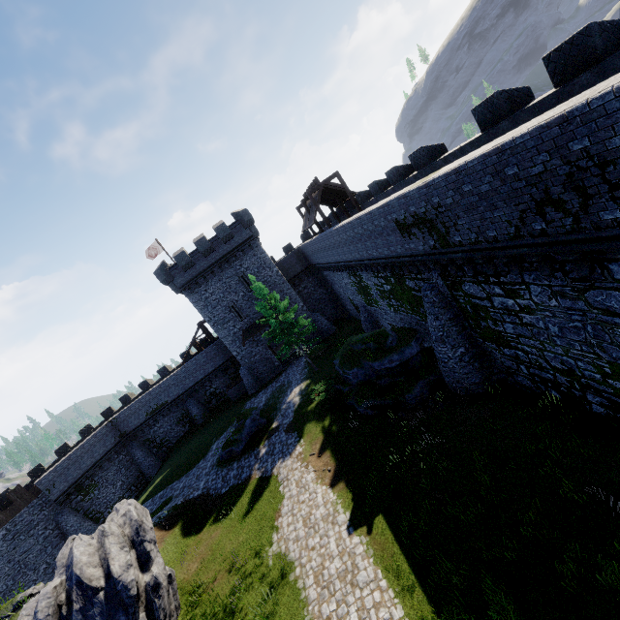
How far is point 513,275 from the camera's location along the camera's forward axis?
9.93 m

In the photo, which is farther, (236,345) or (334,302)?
(334,302)

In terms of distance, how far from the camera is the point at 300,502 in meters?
16.2

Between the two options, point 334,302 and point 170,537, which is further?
point 334,302

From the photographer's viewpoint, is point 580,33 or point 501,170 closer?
point 501,170

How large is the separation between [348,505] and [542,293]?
12.0 m

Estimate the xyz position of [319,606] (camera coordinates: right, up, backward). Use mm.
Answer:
(332, -10716, -11188)

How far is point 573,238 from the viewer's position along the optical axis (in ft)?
22.3

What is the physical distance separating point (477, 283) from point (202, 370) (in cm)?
3358

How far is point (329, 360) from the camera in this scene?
29.7 meters

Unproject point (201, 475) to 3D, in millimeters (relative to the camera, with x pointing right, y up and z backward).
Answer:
(-8729, -13229, -24828)

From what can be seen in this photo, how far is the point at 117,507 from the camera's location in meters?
14.5

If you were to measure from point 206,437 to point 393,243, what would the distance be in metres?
27.9

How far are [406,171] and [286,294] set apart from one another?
20.0 m

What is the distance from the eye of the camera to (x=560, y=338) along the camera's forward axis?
9.95 meters

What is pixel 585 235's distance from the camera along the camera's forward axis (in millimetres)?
6523

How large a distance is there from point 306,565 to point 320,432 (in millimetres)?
8281

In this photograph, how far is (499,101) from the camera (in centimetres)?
1078

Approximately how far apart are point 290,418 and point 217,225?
2088 cm

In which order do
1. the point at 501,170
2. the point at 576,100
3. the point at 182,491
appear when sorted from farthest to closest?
1. the point at 182,491
2. the point at 501,170
3. the point at 576,100

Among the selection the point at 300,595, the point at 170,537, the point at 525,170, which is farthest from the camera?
the point at 170,537

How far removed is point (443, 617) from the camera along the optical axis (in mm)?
8742

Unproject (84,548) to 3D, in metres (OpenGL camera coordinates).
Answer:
(-8.76, -9.29, -12.05)
